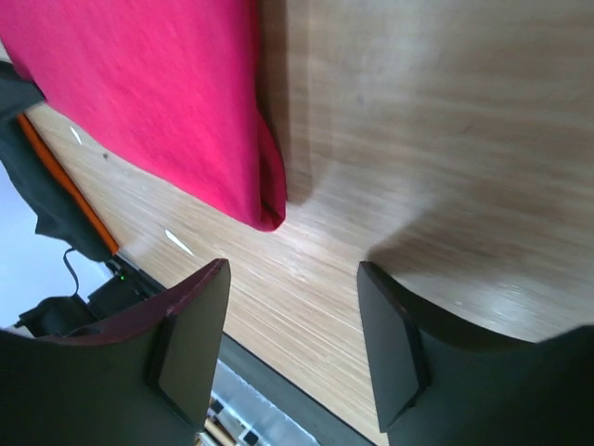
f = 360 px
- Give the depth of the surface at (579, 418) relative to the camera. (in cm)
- 3.7 cm.
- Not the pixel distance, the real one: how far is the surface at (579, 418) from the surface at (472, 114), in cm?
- 6.9 cm.
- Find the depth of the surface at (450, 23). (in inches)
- 3.0 in.
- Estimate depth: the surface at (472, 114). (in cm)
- 8.6 cm.
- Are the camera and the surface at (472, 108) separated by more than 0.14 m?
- No.
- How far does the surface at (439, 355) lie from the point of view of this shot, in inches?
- 2.4 in.
